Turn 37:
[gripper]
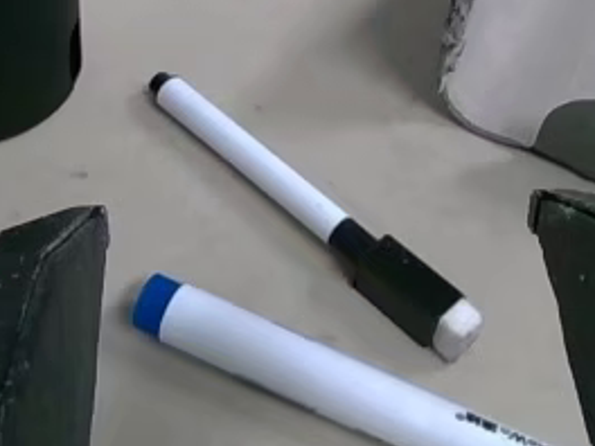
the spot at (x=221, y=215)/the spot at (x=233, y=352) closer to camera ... spot at (x=233, y=352)
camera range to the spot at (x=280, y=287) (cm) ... 19.7
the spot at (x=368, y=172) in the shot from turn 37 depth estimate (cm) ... 21.8
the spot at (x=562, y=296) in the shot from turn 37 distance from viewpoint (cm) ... 10.7
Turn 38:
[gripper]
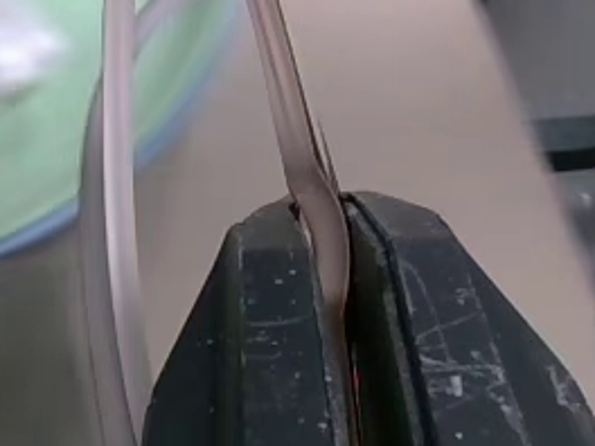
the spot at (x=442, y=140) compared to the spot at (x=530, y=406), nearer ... spot at (x=530, y=406)
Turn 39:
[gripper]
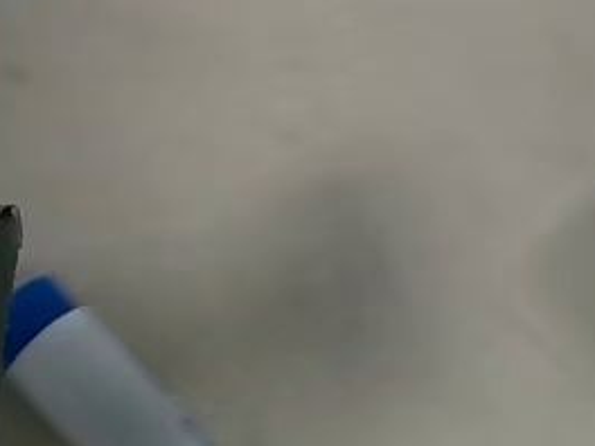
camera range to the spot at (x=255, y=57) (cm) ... 17.8
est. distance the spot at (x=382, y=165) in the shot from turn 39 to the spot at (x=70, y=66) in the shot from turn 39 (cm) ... 6.3
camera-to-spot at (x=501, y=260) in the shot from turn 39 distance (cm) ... 17.3
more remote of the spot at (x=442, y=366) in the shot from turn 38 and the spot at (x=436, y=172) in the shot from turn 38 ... spot at (x=436, y=172) in the shot from turn 38
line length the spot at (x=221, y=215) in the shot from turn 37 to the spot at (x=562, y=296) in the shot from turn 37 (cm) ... 11.1
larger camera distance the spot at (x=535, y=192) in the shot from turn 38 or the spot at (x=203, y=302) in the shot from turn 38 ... spot at (x=535, y=192) in the shot from turn 38
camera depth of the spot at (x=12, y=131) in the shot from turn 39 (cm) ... 15.5
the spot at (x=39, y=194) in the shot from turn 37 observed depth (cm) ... 20.4
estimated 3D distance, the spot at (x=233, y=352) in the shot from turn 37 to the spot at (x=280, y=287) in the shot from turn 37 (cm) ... 2.4
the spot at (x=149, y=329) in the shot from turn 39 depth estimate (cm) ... 14.8
